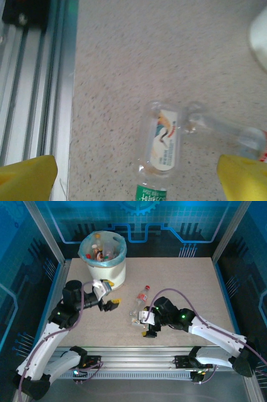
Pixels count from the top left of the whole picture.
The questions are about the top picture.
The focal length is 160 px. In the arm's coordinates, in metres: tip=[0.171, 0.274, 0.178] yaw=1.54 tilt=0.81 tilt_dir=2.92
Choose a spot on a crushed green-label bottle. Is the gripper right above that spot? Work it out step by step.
Crushed green-label bottle: at (162, 146)
Going straight down, the gripper lands at: (115, 160)
Gap right in the picture: about 0.056 m
Gap up in the picture: about 0.017 m
Picture right, in the arm's axes = (cos(yaw), sin(yaw)) = (cos(1.54), sin(1.54)) = (0.031, 1.000)
Picture up, in the arm's axes = (-sin(yaw), cos(yaw)) = (-1.000, 0.031)
Move = gap right * picture right + gap up * picture up = 0.056 * (0.031, 1.000) + 0.017 * (-1.000, 0.031) = (-0.015, 0.057) m
Goal = tip + move = (0.171, 0.274) + (-0.015, 0.057) = (0.156, 0.331) m
Length of the move = sqrt((-0.015)^2 + 0.057^2) = 0.059 m
Lined up (within 0.02 m)? 0.059 >= 0.02, so no
